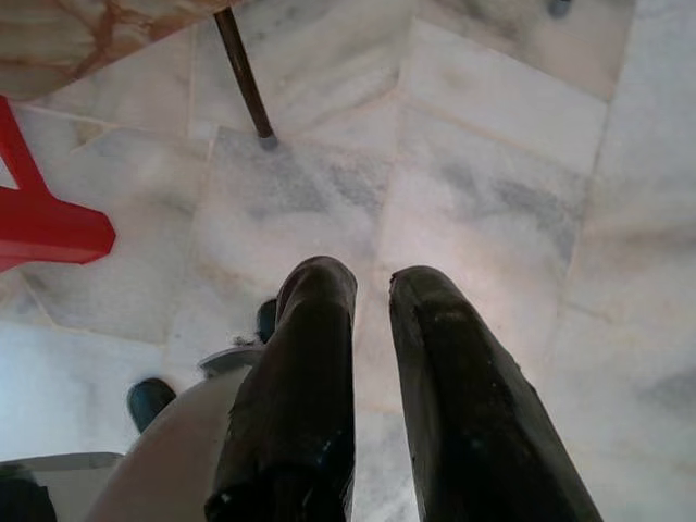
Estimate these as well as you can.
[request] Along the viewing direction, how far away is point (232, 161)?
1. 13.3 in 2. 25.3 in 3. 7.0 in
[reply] 2
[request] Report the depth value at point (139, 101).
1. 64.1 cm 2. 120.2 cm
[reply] 1
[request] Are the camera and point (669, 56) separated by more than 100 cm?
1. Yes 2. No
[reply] 2
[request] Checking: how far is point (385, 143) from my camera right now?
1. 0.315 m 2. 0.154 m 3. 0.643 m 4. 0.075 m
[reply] 3
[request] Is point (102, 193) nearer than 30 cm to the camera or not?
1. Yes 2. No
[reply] 2
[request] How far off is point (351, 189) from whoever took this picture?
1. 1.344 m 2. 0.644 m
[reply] 2
